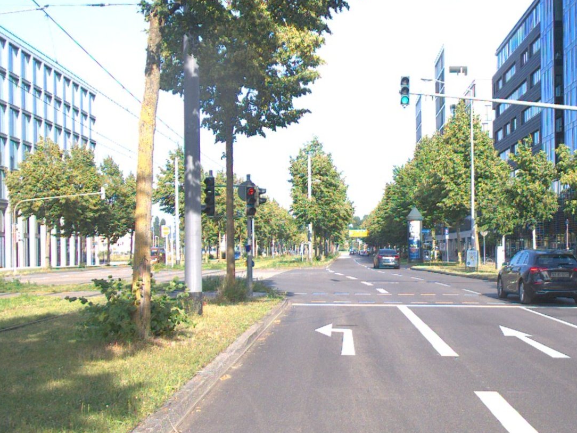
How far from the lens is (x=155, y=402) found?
739cm

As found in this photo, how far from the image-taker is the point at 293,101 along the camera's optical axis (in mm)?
24345

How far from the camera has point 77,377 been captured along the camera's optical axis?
906 cm

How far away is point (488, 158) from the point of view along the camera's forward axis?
183 ft

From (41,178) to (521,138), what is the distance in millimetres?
48482

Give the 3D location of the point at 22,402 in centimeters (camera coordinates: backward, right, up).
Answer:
(-778, -235, -157)

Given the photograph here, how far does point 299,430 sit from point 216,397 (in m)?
1.73

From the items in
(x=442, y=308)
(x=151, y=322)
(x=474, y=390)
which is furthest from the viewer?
(x=442, y=308)

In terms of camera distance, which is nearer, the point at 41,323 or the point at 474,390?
the point at 474,390

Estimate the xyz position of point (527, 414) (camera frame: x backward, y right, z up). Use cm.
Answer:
(-772, 220, -173)

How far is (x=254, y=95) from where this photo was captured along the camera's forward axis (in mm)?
23955

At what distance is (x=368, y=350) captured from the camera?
12447mm

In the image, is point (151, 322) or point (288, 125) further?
point (288, 125)

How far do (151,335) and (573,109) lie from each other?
1738 centimetres

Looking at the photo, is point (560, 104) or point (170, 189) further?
point (170, 189)

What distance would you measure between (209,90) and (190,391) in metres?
13.6

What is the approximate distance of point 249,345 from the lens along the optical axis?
41.1 feet

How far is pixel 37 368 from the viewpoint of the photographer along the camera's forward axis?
10127mm

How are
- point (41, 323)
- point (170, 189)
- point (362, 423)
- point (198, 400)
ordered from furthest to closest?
1. point (170, 189)
2. point (41, 323)
3. point (198, 400)
4. point (362, 423)

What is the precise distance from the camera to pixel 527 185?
38.9m

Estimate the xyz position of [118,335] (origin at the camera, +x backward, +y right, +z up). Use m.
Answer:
(-12.01, -2.33, -1.57)

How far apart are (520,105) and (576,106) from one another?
1.74 meters

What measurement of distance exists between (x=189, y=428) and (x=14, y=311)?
13.5m
